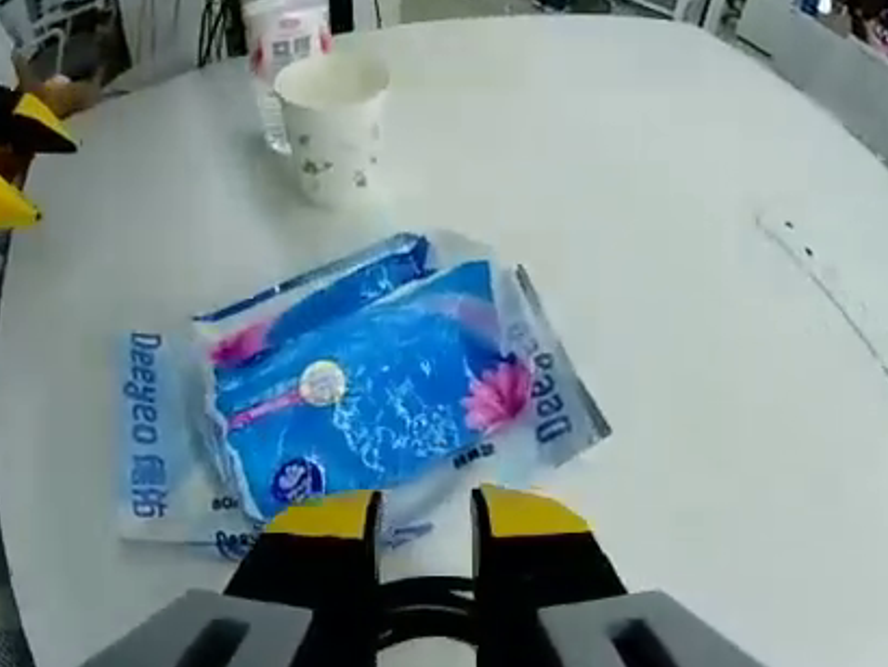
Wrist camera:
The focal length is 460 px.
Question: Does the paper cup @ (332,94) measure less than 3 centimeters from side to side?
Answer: no

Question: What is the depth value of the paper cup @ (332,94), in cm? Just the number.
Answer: 27.1

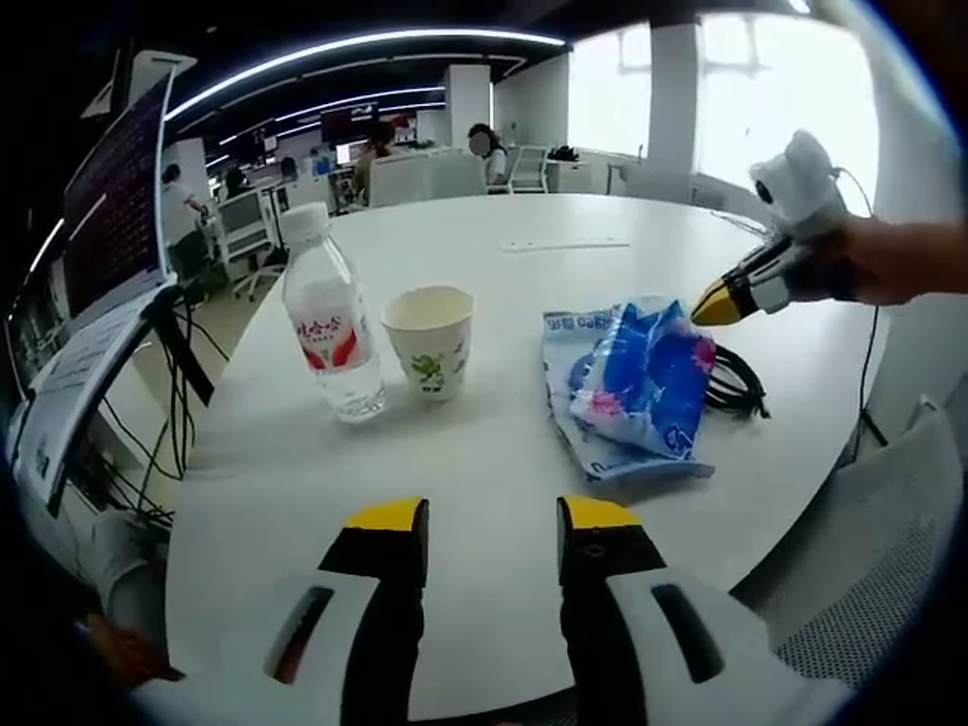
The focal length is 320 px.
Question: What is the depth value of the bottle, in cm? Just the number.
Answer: 18.3

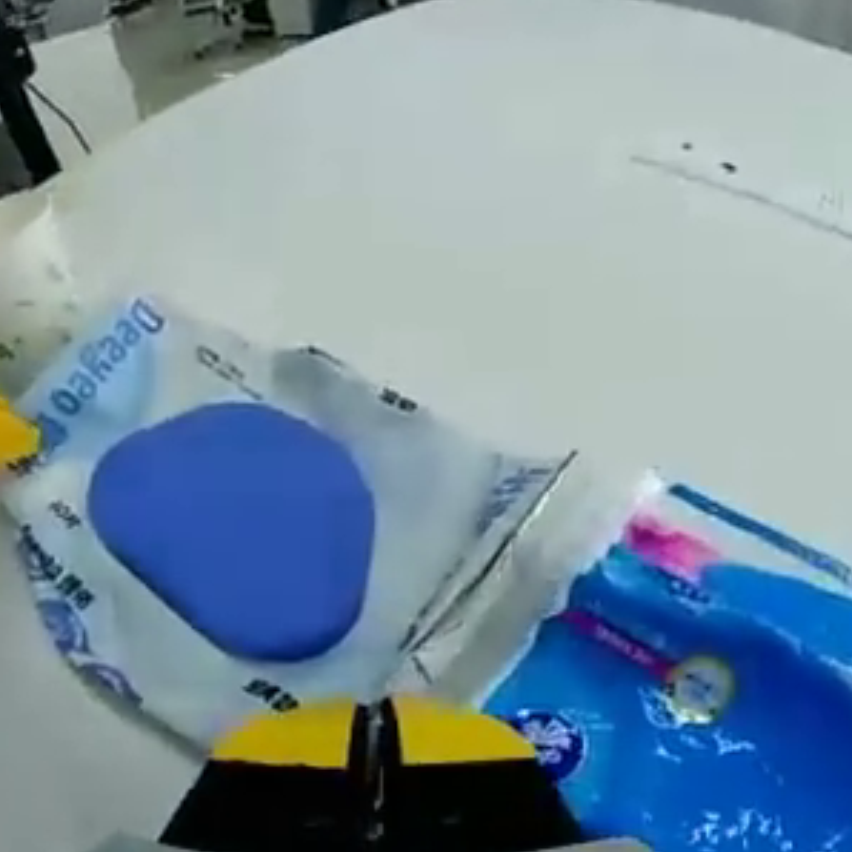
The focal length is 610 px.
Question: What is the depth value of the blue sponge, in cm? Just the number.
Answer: 18.8

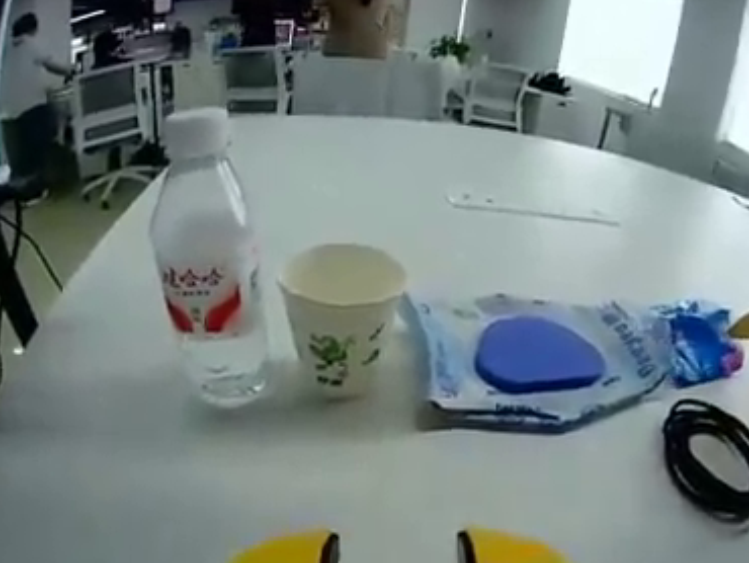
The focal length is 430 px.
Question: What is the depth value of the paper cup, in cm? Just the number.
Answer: 27.1

